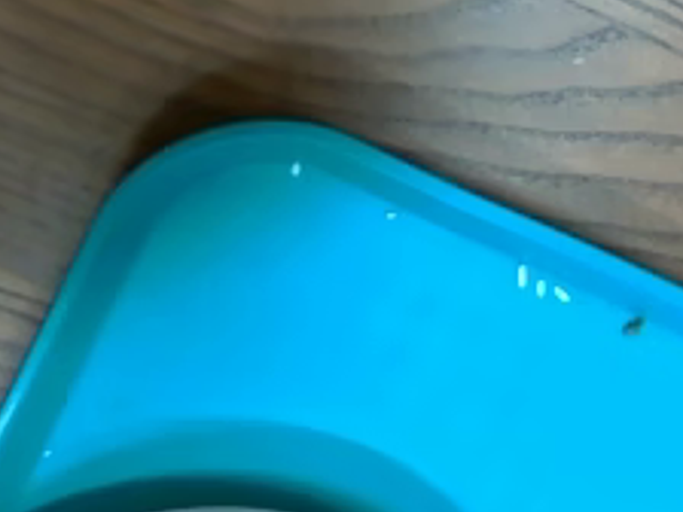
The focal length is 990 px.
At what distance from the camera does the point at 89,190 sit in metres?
0.266

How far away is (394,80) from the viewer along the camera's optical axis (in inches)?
10.14

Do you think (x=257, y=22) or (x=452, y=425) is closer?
(x=257, y=22)

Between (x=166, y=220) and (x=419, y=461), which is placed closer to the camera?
(x=166, y=220)

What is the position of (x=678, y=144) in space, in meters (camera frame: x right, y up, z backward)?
(0.094, 0.031, -0.266)

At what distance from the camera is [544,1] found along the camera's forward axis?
25.1cm

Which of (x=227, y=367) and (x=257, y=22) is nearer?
(x=257, y=22)

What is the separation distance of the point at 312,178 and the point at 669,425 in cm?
13.1

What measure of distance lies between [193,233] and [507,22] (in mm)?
99

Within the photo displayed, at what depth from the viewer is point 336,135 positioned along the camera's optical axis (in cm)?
25.7

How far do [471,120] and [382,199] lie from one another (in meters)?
0.032

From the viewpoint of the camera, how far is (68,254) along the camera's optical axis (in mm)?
272

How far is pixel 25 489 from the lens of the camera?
0.955 feet

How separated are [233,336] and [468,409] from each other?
2.76 inches

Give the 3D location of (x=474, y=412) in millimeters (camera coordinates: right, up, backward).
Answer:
(39, -45, -289)

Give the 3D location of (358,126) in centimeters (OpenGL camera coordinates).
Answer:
(0.5, 3.4, -26.2)

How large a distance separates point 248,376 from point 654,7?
0.490ft

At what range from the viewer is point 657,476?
0.300 metres

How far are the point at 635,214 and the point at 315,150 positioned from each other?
0.092 meters

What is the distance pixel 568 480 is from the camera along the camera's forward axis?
0.980 feet

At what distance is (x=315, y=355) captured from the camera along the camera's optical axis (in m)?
0.281
